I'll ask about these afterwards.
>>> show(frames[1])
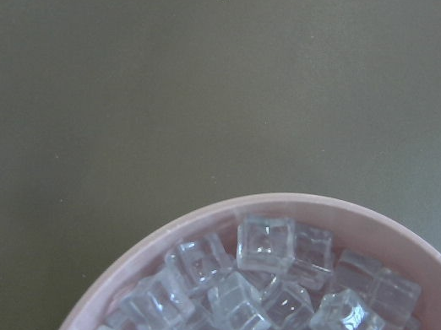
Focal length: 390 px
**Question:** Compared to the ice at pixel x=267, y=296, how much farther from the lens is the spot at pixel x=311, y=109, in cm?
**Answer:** Approximately 8.6 centimeters.

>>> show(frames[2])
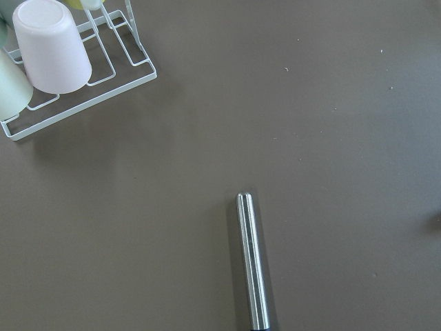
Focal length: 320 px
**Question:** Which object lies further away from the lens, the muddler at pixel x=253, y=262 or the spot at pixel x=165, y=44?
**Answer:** The spot at pixel x=165, y=44.

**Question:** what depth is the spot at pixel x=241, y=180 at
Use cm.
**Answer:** Approximately 46.4 centimeters.

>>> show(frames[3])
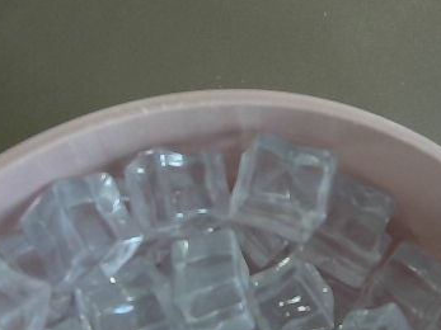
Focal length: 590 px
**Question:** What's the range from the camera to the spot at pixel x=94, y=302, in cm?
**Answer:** Approximately 16.4 centimeters.

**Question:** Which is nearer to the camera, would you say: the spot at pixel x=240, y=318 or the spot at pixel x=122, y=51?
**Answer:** The spot at pixel x=240, y=318.

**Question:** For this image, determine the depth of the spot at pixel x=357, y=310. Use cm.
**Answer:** Approximately 17.7 centimeters.

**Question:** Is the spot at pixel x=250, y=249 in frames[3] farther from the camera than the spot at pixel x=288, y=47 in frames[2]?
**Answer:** No.

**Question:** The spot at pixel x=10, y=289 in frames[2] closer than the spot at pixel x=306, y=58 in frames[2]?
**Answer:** Yes.

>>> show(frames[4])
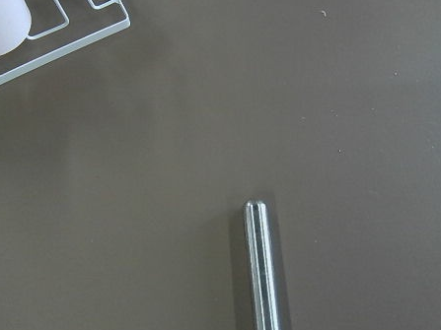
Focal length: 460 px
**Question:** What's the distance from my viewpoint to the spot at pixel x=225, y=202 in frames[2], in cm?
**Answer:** Approximately 45.2 centimeters.

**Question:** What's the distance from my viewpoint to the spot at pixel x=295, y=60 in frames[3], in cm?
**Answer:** Approximately 24.1 centimeters.

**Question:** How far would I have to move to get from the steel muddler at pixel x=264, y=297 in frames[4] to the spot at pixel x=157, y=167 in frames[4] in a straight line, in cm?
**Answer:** Approximately 15.9 centimeters.

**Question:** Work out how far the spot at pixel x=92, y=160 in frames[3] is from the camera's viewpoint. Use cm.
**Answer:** Approximately 15.0 centimeters.

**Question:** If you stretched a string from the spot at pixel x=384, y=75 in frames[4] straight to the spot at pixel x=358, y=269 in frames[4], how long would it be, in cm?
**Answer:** Approximately 20.6 centimeters.

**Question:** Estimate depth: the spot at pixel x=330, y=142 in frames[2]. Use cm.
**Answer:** Approximately 49.3 centimeters.

